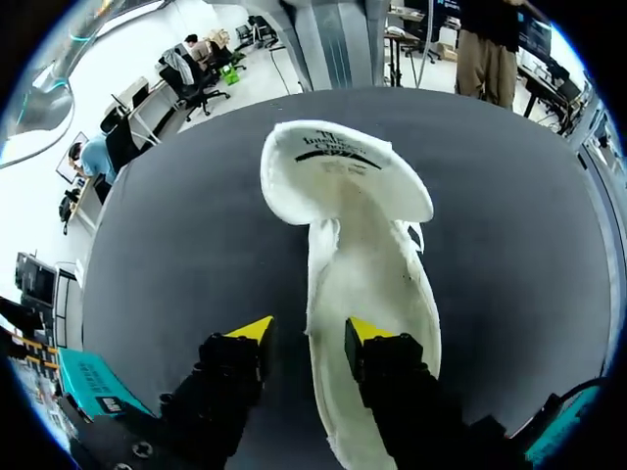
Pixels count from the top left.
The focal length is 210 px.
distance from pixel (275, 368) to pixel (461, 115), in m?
about 0.49 m

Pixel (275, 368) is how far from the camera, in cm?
about 18 cm

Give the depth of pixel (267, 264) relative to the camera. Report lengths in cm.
about 23 cm

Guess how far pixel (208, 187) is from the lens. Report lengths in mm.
about 306 mm

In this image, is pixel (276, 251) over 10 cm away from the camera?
yes

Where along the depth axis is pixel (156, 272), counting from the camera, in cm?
about 27 cm

